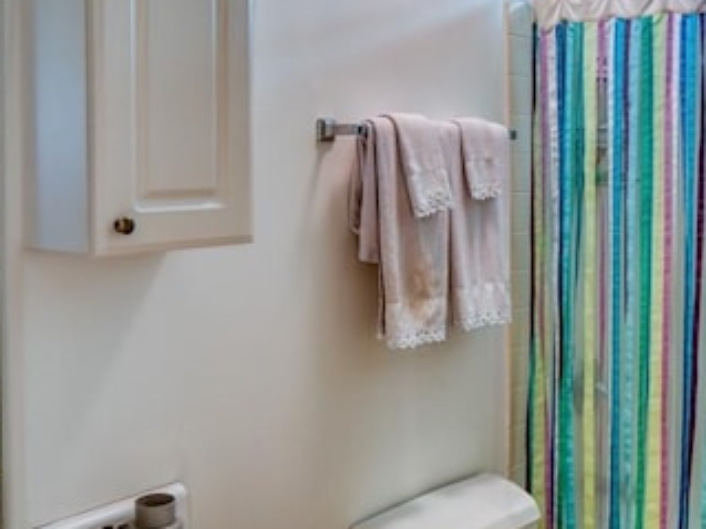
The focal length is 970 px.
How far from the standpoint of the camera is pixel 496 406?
230 cm

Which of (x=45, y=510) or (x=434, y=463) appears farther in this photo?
(x=434, y=463)

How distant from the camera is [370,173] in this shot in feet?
5.89

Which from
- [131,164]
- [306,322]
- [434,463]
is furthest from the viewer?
[434,463]

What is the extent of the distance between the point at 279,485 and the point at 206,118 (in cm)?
71

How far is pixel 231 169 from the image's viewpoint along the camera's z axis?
137 centimetres

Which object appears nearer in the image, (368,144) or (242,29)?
(242,29)

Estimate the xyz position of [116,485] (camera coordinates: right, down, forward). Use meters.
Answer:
(-0.36, 0.33, 1.46)

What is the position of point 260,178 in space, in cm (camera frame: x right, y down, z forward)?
(-16, -15, 167)

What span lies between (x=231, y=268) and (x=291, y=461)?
1.25 ft

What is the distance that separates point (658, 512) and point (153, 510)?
1.19 m

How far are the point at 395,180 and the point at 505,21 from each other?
0.71m

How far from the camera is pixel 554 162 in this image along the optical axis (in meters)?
2.21

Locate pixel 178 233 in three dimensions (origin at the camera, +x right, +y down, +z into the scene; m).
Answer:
(-0.23, -0.04, 1.31)

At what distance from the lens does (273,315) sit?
5.59ft

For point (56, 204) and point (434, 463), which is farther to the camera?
point (434, 463)

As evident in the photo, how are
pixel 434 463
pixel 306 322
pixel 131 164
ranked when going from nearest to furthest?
pixel 131 164 < pixel 306 322 < pixel 434 463

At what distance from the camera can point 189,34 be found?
1.31m

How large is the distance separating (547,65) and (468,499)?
998mm

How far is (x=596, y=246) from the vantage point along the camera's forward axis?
215cm

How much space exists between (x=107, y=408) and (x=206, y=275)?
27 centimetres

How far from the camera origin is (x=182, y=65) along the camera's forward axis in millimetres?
1305

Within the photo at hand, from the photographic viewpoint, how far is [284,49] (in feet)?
5.60
